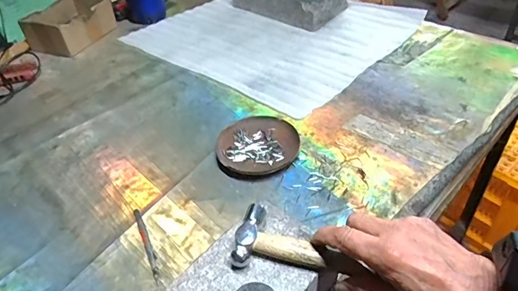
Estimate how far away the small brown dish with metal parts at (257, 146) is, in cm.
55.0
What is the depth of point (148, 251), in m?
0.444
